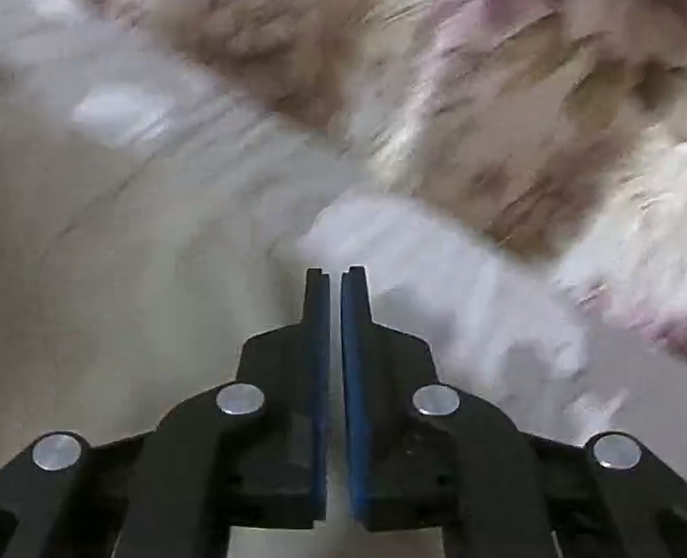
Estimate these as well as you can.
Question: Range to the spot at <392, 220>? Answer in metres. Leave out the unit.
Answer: 0.349

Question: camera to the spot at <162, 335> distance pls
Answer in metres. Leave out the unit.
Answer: 0.246

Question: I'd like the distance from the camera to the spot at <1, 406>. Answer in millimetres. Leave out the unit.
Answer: 194

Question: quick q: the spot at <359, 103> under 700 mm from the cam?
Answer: Yes.

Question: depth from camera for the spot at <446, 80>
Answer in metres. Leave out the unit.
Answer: 0.378

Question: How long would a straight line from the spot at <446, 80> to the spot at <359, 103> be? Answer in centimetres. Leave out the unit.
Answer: 12.0

